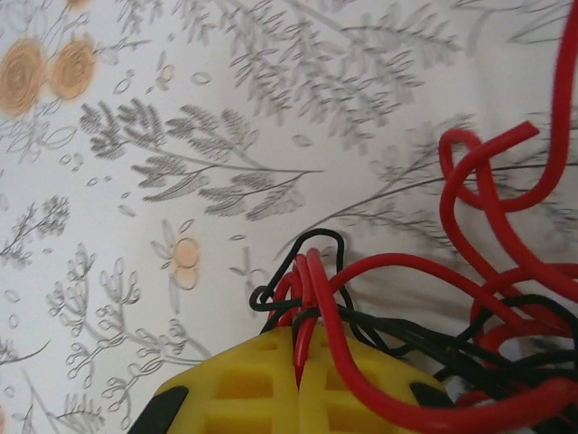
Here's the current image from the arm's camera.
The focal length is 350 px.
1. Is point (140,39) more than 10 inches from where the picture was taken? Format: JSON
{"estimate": false}
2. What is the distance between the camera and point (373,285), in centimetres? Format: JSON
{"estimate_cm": 9.4}
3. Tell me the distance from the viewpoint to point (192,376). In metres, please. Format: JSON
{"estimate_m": 0.068}
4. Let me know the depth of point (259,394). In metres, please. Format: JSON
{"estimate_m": 0.068}
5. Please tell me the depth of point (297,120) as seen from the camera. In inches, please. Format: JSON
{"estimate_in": 4.2}
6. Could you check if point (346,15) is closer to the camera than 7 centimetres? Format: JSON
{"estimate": false}
